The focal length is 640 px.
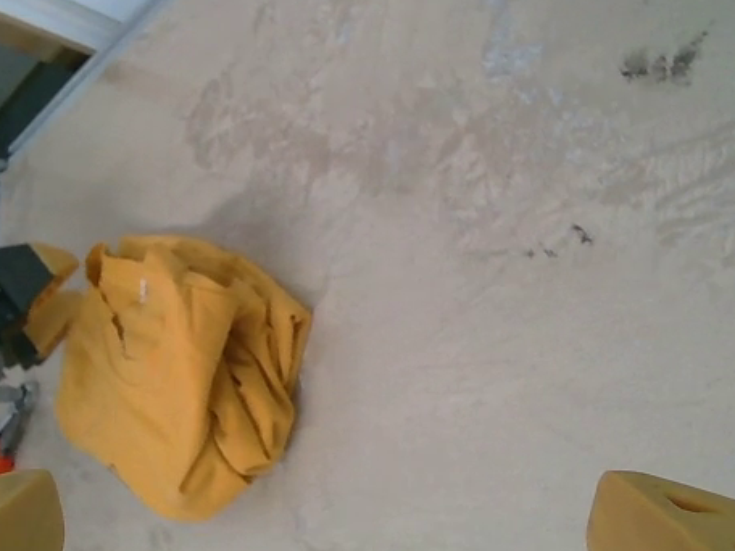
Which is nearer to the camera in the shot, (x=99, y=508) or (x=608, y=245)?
(x=608, y=245)

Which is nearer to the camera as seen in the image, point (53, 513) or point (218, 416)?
point (53, 513)

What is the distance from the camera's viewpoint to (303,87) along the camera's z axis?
0.41m

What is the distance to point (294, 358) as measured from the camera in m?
0.38

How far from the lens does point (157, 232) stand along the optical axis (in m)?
0.52

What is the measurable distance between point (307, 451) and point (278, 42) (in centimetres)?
27.6

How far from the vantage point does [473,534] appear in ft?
0.95

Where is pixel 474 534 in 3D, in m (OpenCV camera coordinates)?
(0.048, 0.116, 0.290)

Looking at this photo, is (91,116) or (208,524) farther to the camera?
(91,116)

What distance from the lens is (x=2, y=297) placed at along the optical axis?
451 mm

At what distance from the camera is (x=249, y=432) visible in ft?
1.16

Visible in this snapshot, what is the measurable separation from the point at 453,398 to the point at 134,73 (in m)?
0.46

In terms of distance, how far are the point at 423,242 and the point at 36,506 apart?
0.860 feet

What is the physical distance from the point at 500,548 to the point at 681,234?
15.1 centimetres

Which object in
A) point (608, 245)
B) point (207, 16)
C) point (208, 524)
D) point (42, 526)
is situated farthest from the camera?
point (207, 16)

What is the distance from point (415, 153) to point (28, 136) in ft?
2.08

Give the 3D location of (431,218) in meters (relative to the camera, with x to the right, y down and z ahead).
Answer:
(0.032, -0.029, 0.330)

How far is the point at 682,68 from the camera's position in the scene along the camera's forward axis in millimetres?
258

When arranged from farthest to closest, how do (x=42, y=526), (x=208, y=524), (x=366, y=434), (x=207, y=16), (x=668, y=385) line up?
1. (x=207, y=16)
2. (x=208, y=524)
3. (x=366, y=434)
4. (x=668, y=385)
5. (x=42, y=526)

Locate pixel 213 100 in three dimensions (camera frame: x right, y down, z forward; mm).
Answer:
(-120, -136, 486)

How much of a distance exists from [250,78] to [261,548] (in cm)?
31.9

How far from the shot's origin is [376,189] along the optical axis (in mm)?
359

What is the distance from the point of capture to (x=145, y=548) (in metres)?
0.46
